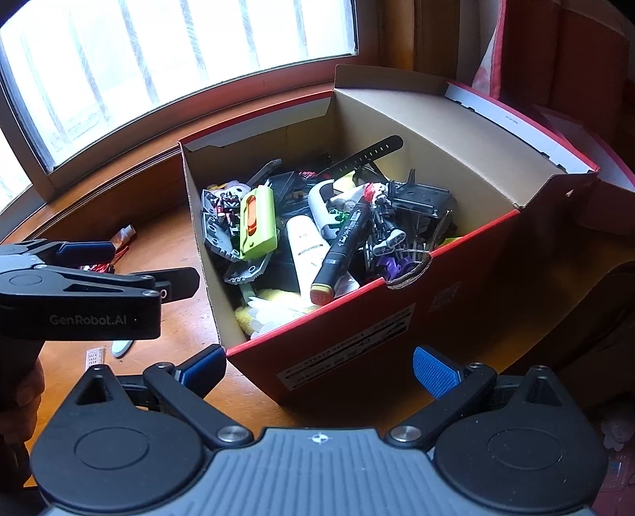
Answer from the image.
### depth of pixel (365, 208)
Options: 9.9 inches | 2.7 inches | 5.1 inches
9.9 inches

### Depth reading at pixel (466, 296)?
Options: 4.9 inches | 7.2 inches | 10.7 inches | 15.8 inches
10.7 inches

### Distance of pixel (479, 316) from the lens?
Options: 5.3 inches | 10.9 inches | 22.7 inches
10.9 inches

### How far off is pixel (505, 214) from whoever took this picture?
Options: 4.5 inches | 13.3 inches | 22.8 inches | 7.8 inches
7.8 inches

### What's the z-distance of pixel (95, 228) from the camera?
Options: 27.9 inches | 15.5 inches | 50.2 inches | 8.6 inches
15.5 inches

### Where along the depth axis is pixel (380, 162), counting from the camera?
Options: 21.3 inches | 13.8 inches
13.8 inches

### How far into the scene is pixel (564, 264), counting from the camera?
Options: 30.8 inches | 11.8 inches | 7.3 inches | 19.0 inches
11.8 inches

